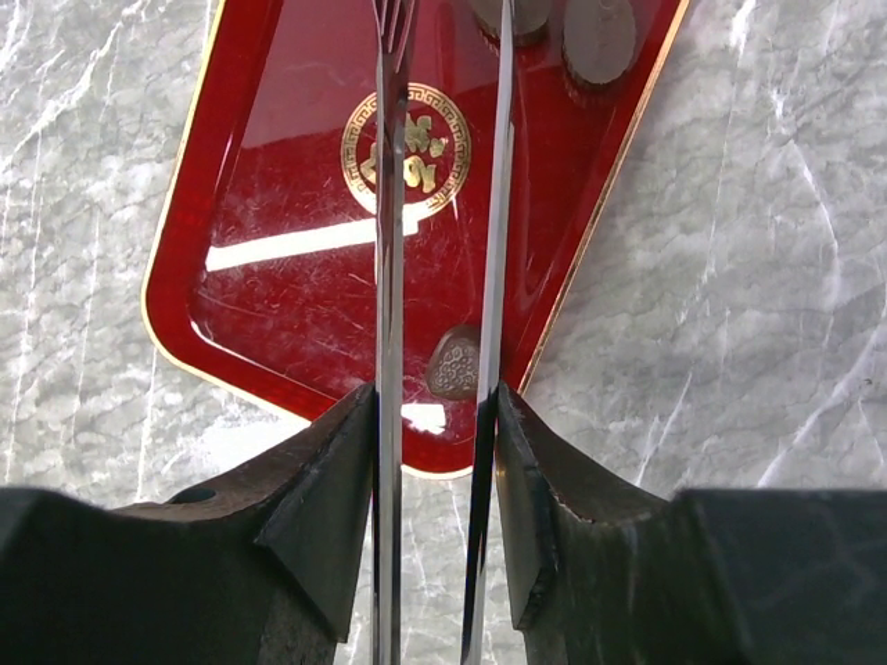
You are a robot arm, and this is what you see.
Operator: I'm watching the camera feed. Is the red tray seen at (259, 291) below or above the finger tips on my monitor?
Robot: The red tray seen at (259, 291) appears above the finger tips in the image.
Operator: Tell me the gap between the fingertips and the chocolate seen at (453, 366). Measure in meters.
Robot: 0.068 m, roughly.
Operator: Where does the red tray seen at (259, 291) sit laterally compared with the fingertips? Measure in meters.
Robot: Around 0.083 m left.
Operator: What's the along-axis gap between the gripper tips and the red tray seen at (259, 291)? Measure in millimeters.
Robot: 88 mm.
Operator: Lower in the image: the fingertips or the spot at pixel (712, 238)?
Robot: The fingertips are lower in the image.
